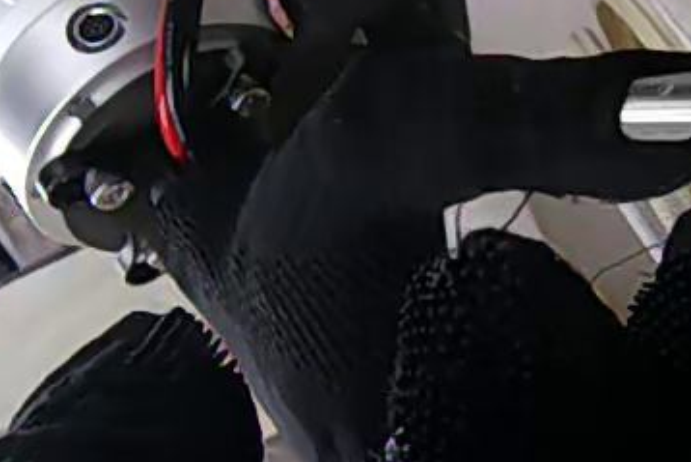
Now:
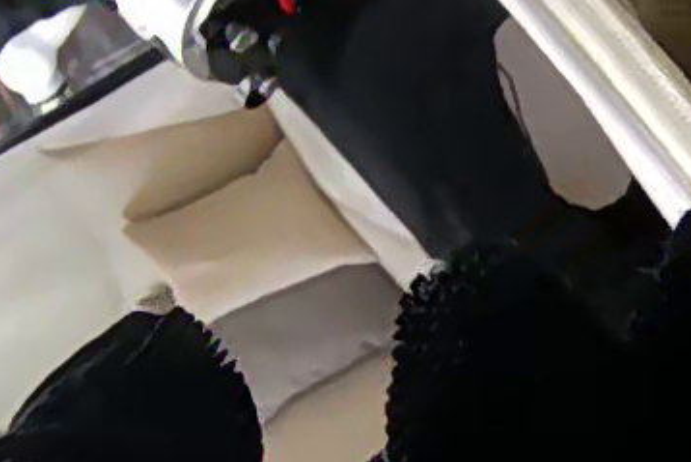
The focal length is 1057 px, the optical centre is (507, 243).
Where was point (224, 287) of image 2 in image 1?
hidden
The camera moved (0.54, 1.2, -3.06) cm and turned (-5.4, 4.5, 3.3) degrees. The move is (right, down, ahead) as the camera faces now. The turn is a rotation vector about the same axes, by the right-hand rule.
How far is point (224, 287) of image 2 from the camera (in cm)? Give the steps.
In image 1: hidden, so can't triangulate
Estimated depth: about 78.8 cm
